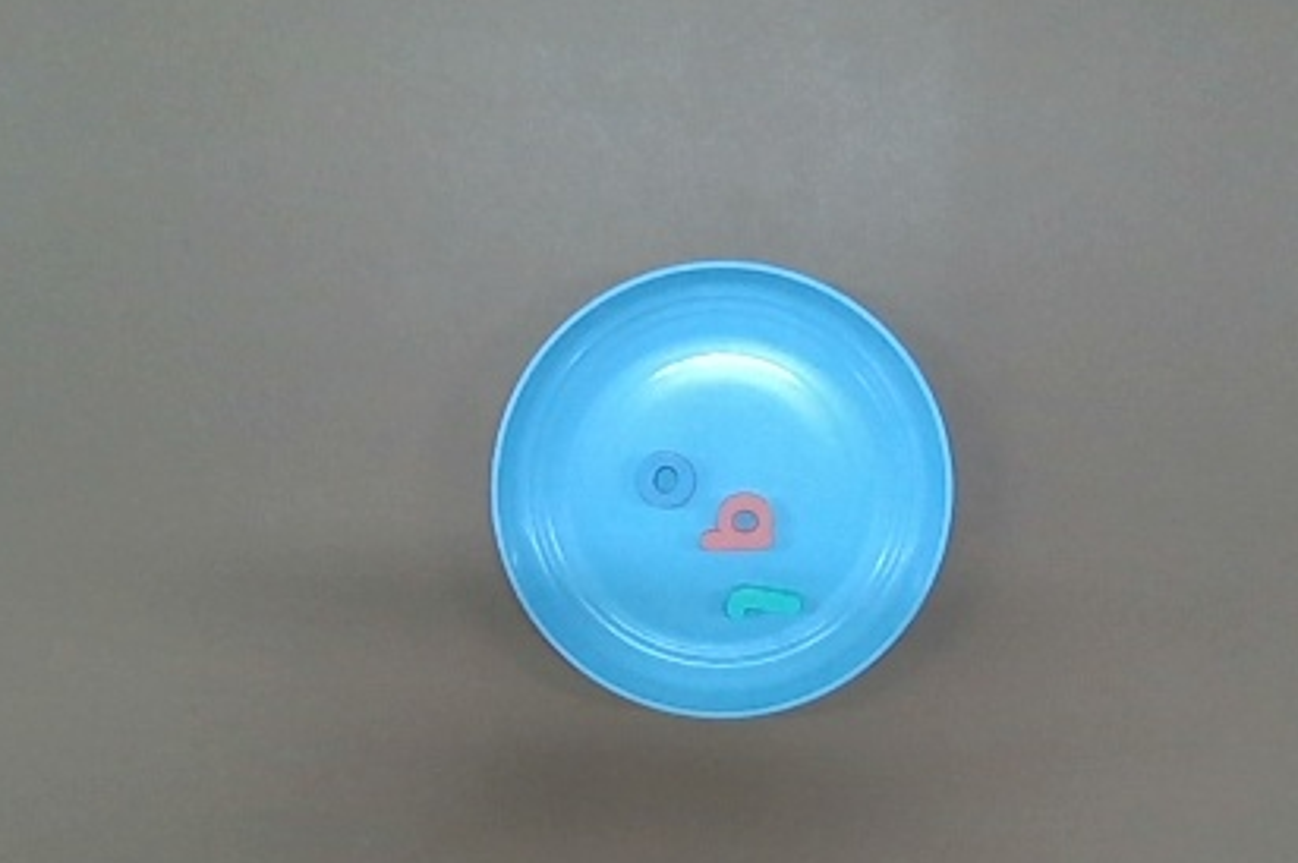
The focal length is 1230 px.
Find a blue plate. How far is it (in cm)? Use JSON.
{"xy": [723, 492], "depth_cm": 54.3}
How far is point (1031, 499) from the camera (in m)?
0.55
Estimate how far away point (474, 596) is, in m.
0.56
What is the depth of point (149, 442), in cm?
53.7
